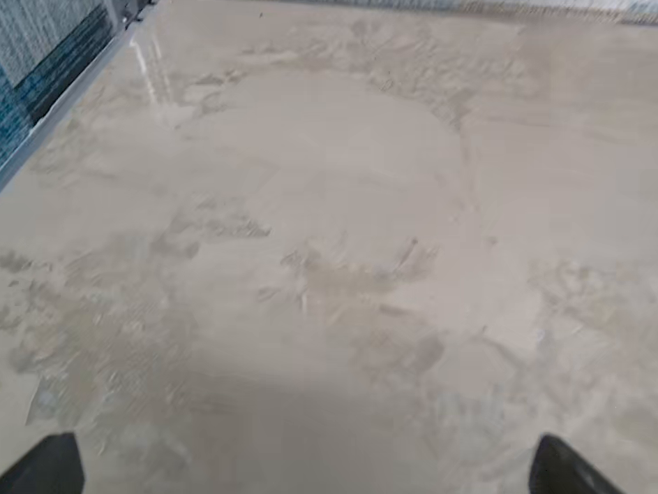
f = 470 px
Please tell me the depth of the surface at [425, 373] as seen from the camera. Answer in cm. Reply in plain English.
The depth of the surface at [425, 373] is 19.9 centimetres.

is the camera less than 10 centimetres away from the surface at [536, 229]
Nope

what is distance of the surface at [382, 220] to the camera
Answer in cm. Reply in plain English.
Relative to the camera, the surface at [382, 220] sits at a depth of 24.5 centimetres.

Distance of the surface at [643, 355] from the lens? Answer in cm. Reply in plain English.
In this image, the depth of the surface at [643, 355] is roughly 20.6 centimetres.

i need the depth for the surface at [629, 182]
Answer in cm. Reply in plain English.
The camera sees the surface at [629, 182] at a depth of 26.1 centimetres.

